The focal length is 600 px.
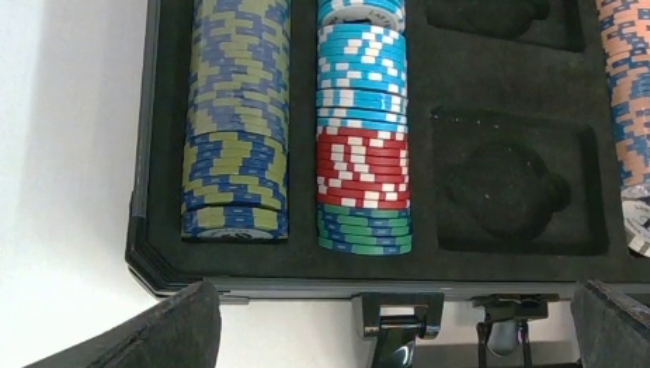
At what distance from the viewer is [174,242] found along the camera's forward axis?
0.748ft

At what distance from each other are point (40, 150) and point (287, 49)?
0.116 meters

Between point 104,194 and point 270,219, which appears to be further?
point 104,194

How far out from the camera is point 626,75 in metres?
0.297

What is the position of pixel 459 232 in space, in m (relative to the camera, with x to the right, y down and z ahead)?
(0.062, 0.022, 0.270)

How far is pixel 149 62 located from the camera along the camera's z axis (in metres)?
0.245

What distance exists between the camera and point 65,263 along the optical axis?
10.46 inches

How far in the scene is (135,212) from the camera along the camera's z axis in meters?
0.228

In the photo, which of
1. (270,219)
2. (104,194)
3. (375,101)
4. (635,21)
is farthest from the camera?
(635,21)

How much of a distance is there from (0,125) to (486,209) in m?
0.219

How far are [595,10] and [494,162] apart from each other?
0.106 meters

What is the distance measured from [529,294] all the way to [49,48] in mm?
242

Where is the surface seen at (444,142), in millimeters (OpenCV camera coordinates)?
(57, -19, 281)

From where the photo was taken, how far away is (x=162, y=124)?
238 mm

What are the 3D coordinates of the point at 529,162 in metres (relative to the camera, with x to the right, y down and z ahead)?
(0.105, -0.011, 0.299)

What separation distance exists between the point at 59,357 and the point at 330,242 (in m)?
0.143

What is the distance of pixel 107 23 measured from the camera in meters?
0.301

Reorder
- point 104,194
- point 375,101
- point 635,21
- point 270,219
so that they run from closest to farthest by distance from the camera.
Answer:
point 270,219 → point 375,101 → point 104,194 → point 635,21

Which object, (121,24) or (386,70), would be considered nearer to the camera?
(386,70)

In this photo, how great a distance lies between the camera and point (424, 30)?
0.929 feet

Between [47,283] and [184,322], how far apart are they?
0.159 meters

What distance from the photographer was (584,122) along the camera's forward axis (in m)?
0.292

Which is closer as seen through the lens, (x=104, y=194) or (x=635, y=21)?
(x=104, y=194)
